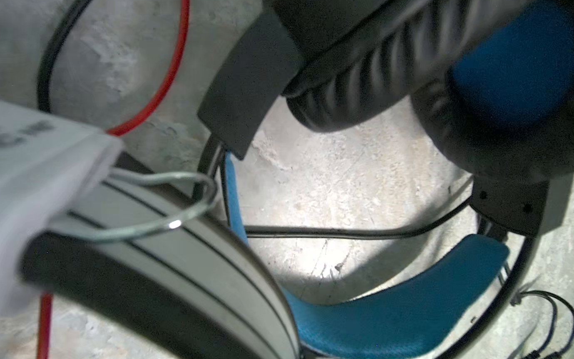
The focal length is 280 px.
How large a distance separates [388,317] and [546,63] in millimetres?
124

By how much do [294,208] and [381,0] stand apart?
10.1 centimetres

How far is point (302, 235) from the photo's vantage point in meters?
0.152

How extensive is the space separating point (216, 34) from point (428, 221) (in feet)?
0.536

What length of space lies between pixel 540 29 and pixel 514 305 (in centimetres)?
20.4

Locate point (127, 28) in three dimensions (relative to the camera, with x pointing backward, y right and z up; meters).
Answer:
(-0.120, -0.065, 0.057)

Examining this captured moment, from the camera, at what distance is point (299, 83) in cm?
8.8

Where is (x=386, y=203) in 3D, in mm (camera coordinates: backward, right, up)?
(-172, 61, -15)

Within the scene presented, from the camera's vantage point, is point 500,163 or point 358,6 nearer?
point 358,6

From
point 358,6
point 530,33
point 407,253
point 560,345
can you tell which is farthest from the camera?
point 560,345

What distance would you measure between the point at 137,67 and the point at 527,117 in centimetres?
16.3

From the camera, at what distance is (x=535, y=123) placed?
113 millimetres

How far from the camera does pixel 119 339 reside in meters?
0.127

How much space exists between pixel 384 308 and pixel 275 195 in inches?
3.40

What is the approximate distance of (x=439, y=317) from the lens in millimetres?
142

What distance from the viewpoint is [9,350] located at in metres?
0.113

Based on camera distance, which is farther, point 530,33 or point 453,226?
point 453,226

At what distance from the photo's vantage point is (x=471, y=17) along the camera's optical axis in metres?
0.068

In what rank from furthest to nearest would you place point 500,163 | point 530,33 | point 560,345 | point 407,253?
point 560,345, point 407,253, point 500,163, point 530,33

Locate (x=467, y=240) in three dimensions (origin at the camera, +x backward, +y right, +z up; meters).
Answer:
(-0.170, 0.111, -0.036)

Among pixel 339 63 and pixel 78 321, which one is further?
pixel 78 321

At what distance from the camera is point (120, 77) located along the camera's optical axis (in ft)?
0.396

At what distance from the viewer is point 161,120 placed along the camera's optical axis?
0.417ft
